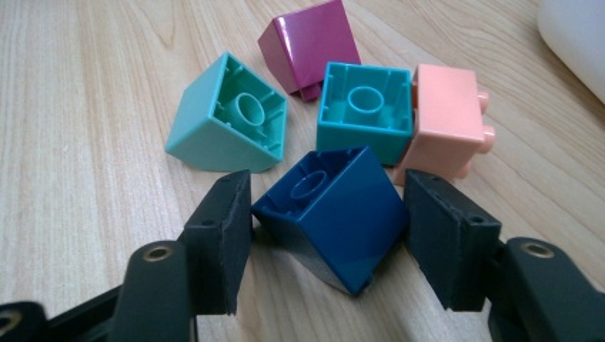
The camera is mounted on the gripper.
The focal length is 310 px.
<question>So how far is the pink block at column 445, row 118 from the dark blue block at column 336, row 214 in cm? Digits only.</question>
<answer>4.9</answer>
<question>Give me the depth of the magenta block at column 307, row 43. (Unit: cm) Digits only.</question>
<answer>12.4</answer>
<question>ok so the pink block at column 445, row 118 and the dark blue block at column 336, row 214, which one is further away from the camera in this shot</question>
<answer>pink block</answer>
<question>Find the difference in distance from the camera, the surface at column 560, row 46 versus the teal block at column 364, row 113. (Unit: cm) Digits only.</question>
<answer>3.6</answer>
